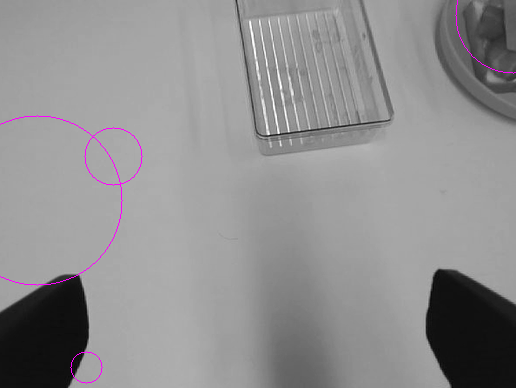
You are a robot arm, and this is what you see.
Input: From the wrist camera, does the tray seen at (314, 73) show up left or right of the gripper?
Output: right
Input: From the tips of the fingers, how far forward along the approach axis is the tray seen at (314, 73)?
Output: 39.0 centimetres
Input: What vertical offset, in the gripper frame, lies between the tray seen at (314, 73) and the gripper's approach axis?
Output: up: 2.4 centimetres
